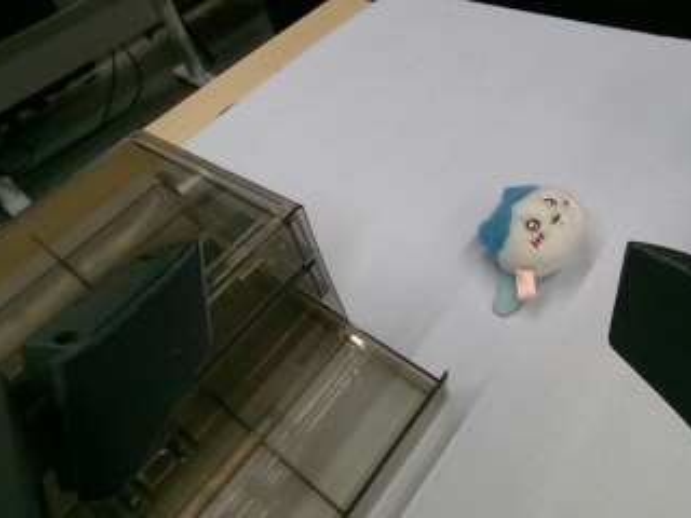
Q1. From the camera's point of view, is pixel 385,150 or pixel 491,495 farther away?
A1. It would be pixel 385,150.

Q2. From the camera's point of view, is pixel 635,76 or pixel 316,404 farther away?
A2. It would be pixel 635,76.

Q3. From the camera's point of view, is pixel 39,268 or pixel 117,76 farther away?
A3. It would be pixel 117,76.

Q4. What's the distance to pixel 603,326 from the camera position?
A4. Around 0.251 m.

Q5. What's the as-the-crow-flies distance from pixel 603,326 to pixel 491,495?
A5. Roughly 0.112 m.

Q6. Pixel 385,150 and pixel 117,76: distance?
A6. Straight line: 1.830 m.

